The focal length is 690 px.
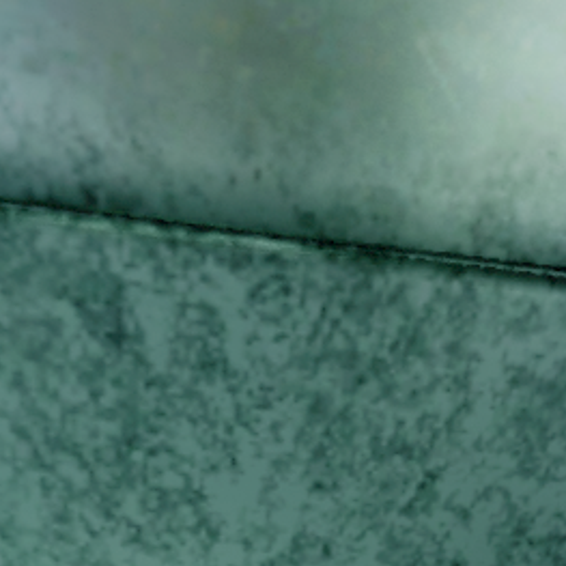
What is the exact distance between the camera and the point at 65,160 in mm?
567

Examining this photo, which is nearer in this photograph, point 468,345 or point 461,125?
point 461,125

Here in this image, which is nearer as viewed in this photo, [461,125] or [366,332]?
[461,125]

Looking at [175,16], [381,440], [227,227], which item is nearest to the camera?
[175,16]

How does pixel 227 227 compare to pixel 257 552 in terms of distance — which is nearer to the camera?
pixel 227 227

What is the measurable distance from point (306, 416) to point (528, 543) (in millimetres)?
284

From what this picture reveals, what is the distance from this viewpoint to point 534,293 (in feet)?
1.96

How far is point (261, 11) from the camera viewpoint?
543mm

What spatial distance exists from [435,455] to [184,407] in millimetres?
242

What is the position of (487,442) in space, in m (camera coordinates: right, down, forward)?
(0.20, 0.16, 0.64)

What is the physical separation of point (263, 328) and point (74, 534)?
0.90 feet

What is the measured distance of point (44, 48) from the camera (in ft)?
1.80

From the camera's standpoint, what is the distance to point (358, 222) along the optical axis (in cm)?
58

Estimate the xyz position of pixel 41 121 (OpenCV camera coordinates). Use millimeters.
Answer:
(-171, -111, 560)

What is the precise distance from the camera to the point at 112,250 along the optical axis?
585mm

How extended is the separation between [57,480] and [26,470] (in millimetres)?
27

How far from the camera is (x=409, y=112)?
0.56 m

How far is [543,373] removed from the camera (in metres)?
0.62

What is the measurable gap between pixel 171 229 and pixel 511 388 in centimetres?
33

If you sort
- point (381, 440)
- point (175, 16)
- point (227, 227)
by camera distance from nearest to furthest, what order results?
point (175, 16), point (227, 227), point (381, 440)

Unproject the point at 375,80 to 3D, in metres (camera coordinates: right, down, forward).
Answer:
(0.07, -0.15, 0.55)

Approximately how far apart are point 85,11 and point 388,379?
1.20 ft

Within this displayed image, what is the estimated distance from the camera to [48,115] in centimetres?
56
